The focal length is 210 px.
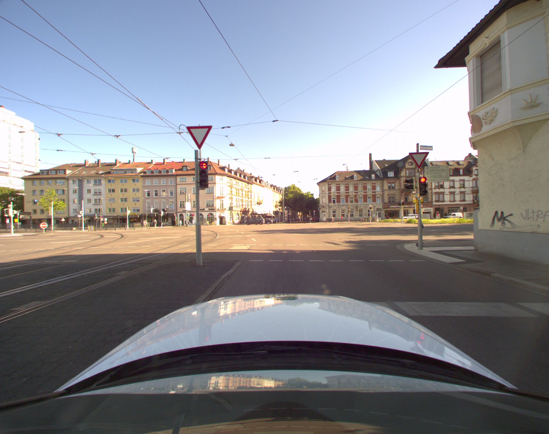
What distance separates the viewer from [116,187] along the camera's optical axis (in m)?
58.5

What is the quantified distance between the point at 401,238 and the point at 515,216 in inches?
264

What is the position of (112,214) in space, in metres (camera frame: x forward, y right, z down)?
(58.44, -47.29, -0.31)

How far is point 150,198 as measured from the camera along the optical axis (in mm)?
58361

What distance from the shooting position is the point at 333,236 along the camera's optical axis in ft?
47.8

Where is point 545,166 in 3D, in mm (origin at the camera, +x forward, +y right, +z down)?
(5629, 7326, -1339)

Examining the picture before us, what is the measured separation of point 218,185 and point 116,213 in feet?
99.2

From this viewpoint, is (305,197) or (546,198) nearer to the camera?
(546,198)

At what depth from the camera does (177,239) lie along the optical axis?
1479 centimetres

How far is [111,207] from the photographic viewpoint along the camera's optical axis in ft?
192

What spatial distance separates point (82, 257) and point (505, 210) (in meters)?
15.2

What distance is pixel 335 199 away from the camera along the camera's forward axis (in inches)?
2270

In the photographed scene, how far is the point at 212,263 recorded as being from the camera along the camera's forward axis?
21.6 ft

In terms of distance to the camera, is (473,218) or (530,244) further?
(473,218)

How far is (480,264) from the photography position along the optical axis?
5958 millimetres

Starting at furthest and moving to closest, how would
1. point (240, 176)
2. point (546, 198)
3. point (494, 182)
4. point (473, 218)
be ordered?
point (240, 176) → point (473, 218) → point (494, 182) → point (546, 198)

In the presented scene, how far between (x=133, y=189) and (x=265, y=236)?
197 feet

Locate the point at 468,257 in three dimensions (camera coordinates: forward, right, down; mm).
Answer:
(6868, 6365, 1383)

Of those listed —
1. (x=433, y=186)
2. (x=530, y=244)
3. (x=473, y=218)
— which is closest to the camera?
(x=530, y=244)

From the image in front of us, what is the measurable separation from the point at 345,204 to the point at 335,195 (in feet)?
12.0

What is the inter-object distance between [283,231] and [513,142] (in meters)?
16.0

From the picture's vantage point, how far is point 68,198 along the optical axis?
58608mm

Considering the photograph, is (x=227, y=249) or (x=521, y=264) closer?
(x=521, y=264)
